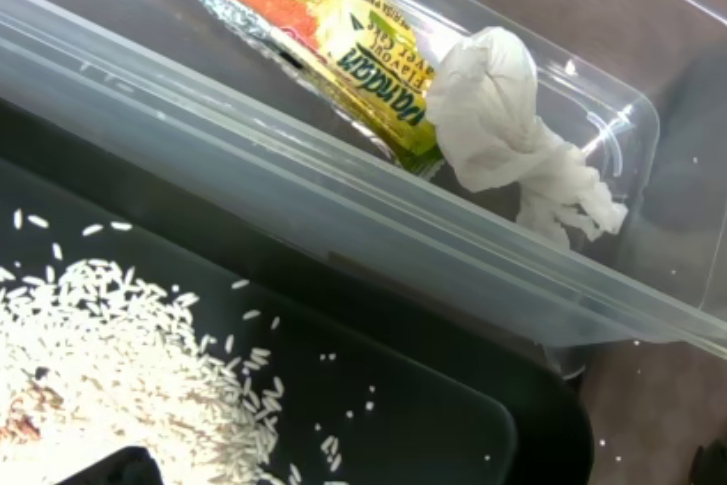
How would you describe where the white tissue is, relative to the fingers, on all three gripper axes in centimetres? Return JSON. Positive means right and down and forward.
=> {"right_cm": 2.6, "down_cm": -2.5, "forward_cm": 12.1}
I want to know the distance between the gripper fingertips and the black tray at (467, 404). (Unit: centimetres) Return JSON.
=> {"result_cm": 12.6}
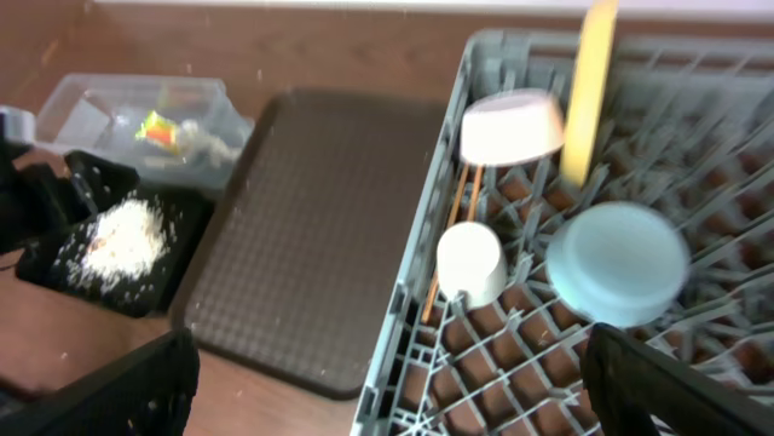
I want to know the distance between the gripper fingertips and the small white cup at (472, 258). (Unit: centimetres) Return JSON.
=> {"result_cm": 27.5}
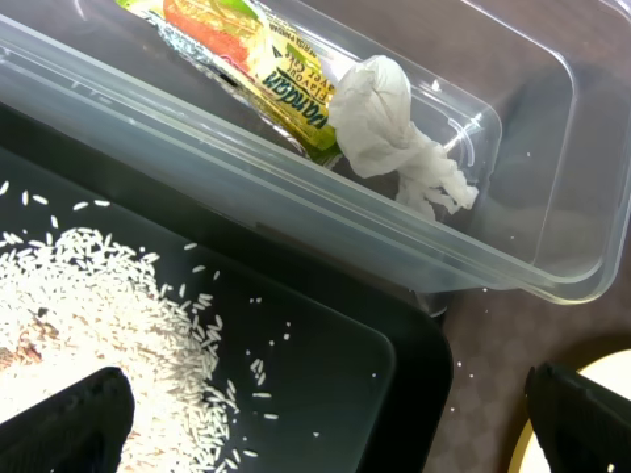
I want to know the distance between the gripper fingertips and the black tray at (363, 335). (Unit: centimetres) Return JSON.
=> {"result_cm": 12.7}
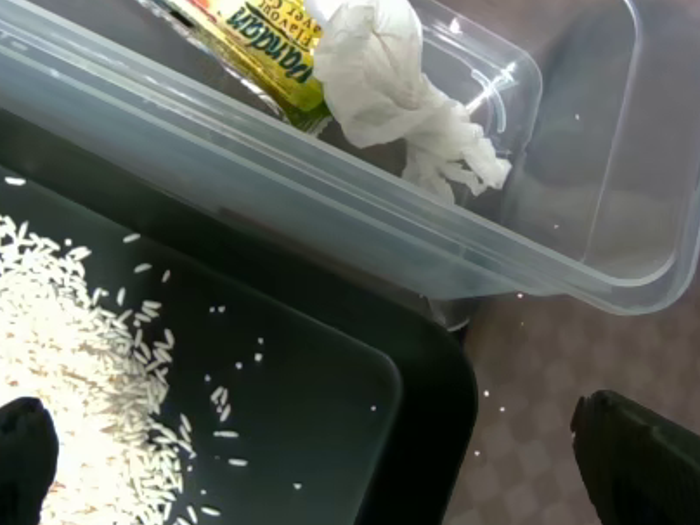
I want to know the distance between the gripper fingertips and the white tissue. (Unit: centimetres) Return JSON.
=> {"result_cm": 12.6}
